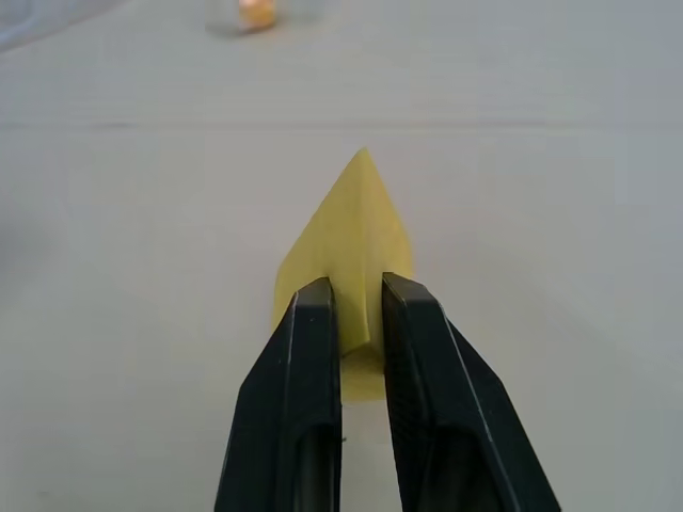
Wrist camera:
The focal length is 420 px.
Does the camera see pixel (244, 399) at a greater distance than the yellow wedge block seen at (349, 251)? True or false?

false

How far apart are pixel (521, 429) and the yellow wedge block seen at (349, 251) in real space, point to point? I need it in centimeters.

4.6 cm

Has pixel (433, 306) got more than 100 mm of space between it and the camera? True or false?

false

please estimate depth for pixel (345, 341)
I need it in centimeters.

Its depth is about 8.0 cm.

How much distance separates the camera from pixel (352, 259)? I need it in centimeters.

Depth: 8.7 cm.

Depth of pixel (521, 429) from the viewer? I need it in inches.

Looks like 2.3 in.

